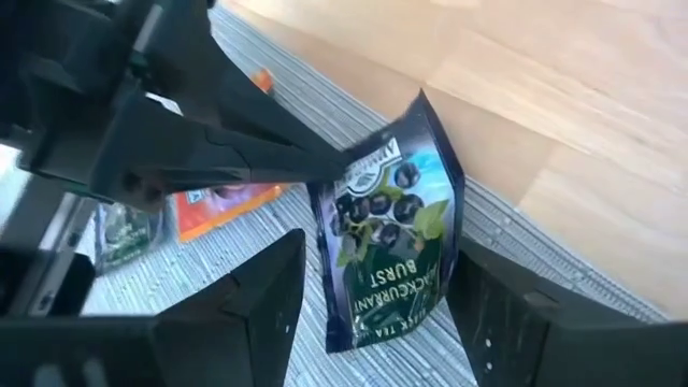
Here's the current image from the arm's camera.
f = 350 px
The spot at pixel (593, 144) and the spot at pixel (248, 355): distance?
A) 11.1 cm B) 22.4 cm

A)

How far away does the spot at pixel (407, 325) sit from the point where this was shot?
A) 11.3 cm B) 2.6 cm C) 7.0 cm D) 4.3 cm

A)

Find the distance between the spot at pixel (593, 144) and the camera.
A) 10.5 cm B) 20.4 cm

A)

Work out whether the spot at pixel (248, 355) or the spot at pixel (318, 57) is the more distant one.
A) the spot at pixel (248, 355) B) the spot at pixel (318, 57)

B)

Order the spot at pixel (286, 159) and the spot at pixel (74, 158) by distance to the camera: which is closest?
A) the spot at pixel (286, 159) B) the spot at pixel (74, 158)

B)

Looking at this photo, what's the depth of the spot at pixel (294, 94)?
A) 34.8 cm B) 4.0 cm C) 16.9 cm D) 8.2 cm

C)

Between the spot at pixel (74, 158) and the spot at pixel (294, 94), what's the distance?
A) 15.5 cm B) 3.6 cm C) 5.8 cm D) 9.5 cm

D)

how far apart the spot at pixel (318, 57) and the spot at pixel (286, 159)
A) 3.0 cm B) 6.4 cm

B)

